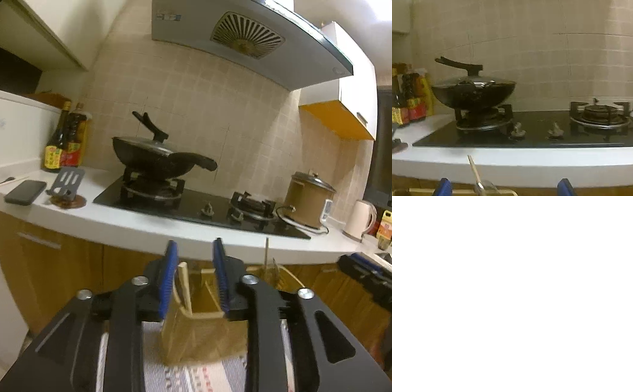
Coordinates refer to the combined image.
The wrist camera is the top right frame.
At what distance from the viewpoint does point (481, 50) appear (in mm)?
964

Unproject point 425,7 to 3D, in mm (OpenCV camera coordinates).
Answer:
(-484, -553, 985)

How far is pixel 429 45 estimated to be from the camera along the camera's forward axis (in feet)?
3.317

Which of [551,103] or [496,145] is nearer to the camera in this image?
[496,145]

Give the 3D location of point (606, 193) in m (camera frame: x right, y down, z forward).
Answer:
(0.205, 0.195, 0.351)

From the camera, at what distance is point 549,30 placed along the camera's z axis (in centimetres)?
88.8

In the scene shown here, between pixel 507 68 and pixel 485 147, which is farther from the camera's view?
pixel 507 68

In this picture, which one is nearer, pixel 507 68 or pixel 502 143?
pixel 502 143

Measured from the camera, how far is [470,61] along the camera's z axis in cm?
98.1

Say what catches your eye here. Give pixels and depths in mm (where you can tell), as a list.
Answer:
- lidded wok (475,90): 558 mm
- black hob (538,134): 522 mm
- white worktop (570,160): 364 mm
- wooden stick (476,175)

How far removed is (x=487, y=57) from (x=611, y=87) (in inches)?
24.19

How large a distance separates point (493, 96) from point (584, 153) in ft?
1.101

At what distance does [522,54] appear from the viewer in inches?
36.59

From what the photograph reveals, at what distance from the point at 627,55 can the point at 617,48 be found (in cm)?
6.2

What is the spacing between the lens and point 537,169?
356 millimetres

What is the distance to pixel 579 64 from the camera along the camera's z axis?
883 mm

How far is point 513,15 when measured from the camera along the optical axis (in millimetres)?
910

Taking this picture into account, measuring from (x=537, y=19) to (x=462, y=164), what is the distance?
75.7 cm
